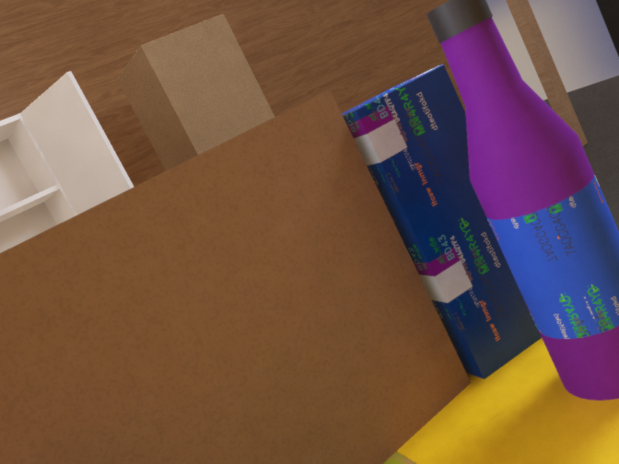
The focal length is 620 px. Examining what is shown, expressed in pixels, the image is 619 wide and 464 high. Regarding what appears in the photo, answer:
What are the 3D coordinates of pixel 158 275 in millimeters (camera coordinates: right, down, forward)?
(-80, 23, 330)

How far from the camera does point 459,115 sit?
1.385ft

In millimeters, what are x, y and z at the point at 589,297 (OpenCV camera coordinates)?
(147, 35, 334)

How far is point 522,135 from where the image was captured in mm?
324

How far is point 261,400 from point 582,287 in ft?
0.604

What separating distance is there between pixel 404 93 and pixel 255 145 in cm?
10.9

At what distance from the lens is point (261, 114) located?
2844 mm

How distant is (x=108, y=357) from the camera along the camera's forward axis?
313mm

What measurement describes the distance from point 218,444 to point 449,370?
0.168 m

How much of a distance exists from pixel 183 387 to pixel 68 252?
0.305 ft

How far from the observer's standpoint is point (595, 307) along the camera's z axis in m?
0.335

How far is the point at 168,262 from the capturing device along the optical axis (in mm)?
334

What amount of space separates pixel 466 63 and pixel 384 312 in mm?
161

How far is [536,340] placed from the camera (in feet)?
1.455

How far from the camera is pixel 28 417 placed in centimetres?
29.2

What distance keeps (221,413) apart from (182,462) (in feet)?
0.104

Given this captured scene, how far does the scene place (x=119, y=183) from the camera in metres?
1.772

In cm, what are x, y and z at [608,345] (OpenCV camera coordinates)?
(15.9, 6.1, 33.9)

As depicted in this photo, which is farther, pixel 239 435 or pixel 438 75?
pixel 438 75
